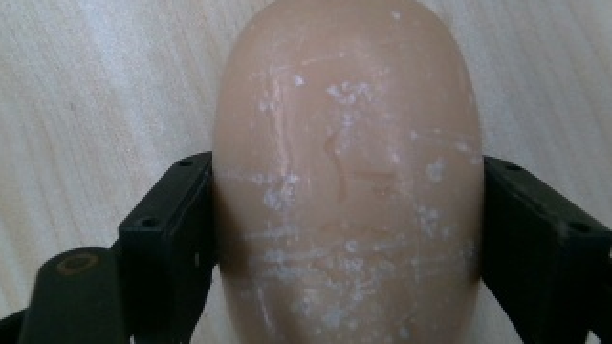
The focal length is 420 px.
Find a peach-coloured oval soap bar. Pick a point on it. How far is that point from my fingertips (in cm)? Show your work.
Where the fingertips would meet: at (334, 173), depth ≈ 11.2 cm
Peach-coloured oval soap bar: at (349, 159), depth ≈ 7.0 cm
Forward = object depth - fingertip depth = 7.0 - 11.2 = -4.2 cm
Right of the fingertips ≈ -0.1 cm
Down from the fingertips ≈ -0.5 cm
Total distance = √(forward² + right² + down²) = √((-4.2)² + (-0.1)² + (-0.5)²) = 4.2 cm
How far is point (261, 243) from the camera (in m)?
0.073
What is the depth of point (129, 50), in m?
0.106
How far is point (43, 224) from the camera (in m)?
0.108
